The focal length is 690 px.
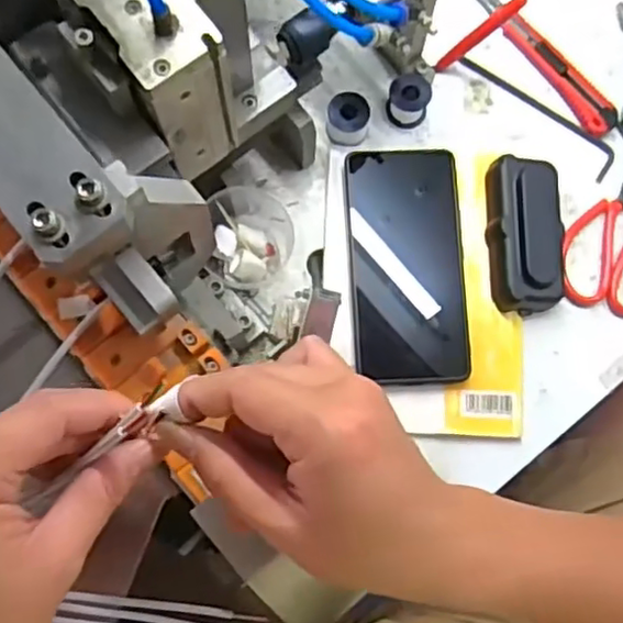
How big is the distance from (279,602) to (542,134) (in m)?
0.383

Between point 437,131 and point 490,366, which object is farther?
point 437,131

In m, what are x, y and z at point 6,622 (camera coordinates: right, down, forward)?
(-0.105, 0.108, 0.231)

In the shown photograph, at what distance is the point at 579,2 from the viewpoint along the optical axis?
0.562 meters

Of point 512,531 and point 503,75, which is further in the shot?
point 503,75

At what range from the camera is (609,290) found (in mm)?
493

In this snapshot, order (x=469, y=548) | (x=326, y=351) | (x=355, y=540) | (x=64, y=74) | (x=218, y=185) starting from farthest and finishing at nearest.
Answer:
(x=218, y=185) → (x=64, y=74) → (x=326, y=351) → (x=469, y=548) → (x=355, y=540)

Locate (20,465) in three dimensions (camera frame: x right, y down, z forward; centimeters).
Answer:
(-9.9, 5.4, 23.6)

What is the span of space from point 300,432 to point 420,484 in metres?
0.060

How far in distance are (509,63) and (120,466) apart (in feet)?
1.414

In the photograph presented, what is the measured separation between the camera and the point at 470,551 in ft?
0.873

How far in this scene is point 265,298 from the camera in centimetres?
49.0

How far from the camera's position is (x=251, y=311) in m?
0.479

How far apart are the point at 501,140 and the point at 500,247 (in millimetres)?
88

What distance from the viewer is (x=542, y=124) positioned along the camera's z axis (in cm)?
52.4

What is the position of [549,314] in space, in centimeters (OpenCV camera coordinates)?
(17.0, 0.4, 48.7)

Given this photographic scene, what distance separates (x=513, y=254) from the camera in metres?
0.475

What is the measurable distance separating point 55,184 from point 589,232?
373mm

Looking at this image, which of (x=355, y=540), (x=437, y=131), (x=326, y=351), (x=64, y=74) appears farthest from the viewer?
(x=437, y=131)

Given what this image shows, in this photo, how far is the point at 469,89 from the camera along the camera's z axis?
535 mm

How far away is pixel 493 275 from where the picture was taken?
1.596 ft

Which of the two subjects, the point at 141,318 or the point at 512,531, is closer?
the point at 512,531

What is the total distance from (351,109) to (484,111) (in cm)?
10.4
